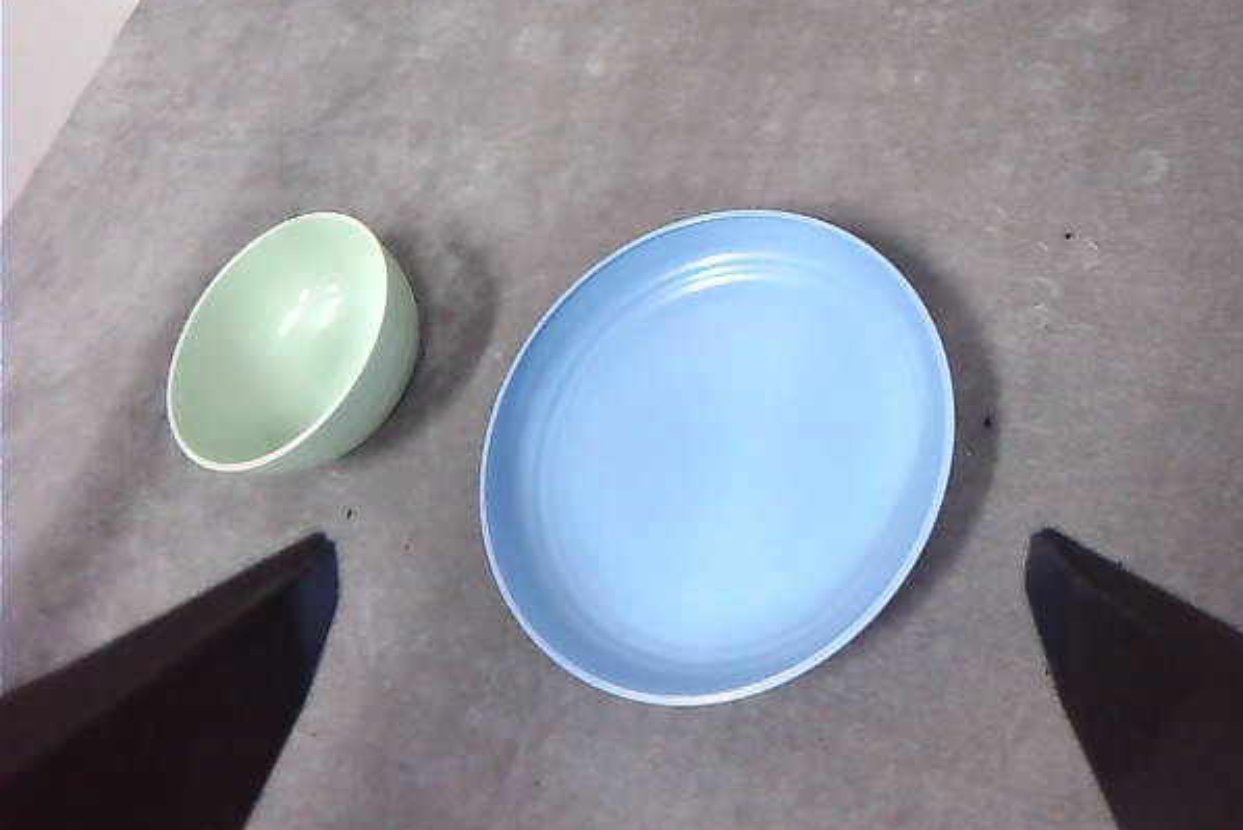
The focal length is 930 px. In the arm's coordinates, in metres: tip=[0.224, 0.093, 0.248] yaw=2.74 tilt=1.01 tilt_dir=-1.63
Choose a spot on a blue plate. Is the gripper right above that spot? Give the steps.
Blue plate: at (718, 452)
Where the gripper would land: (1015, 775)
Error right in the image ≈ -0.092 m
Error up in the image ≈ 0.121 m
Image right, in the arm's axes = (cos(yaw), sin(yaw)) = (cos(2.74), sin(2.74)) = (-0.920, 0.391)
Image up, in the arm's axes = (-sin(yaw), cos(yaw)) = (-0.391, -0.920)
Move = error right * image right + error up * image up = -0.092 * (-0.920, 0.391) + 0.121 * (-0.391, -0.920) = (0.037, -0.147) m
Target = tip + move = (0.224, 0.093) + (0.037, -0.147) = (0.261, -0.054) m
Length of the move = sqrt(0.037^2 + (-0.147)^2) = 0.152 m
Lined up (within 0.02 m)? 0.152 >= 0.02, so no
